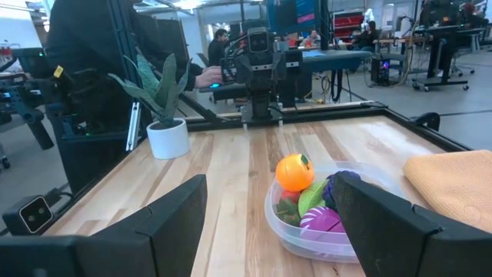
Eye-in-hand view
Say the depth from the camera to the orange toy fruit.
343 mm.
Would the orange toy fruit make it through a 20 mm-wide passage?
No.
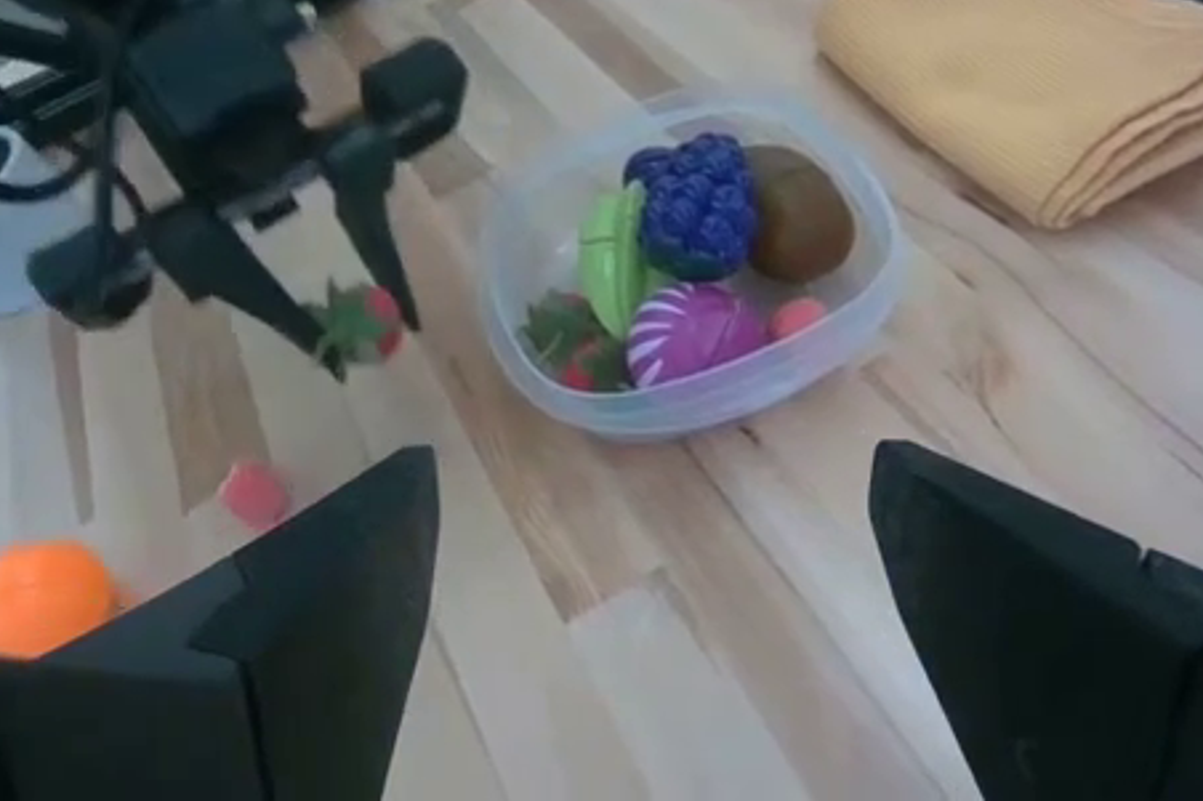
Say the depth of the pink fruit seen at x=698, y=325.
329 mm.
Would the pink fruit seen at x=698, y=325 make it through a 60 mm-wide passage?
Yes.
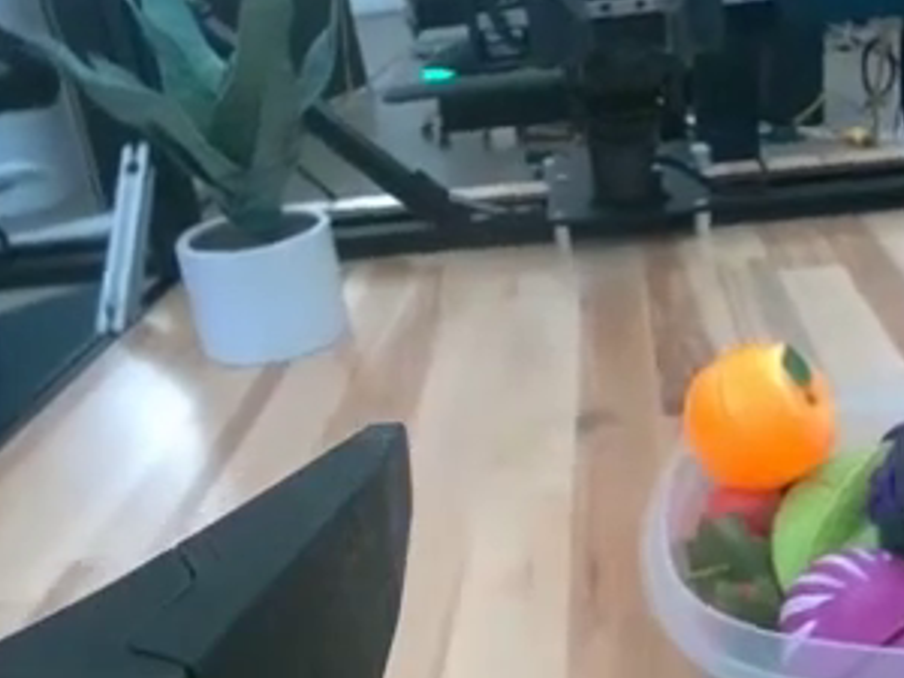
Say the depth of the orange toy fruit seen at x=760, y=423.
342 mm.
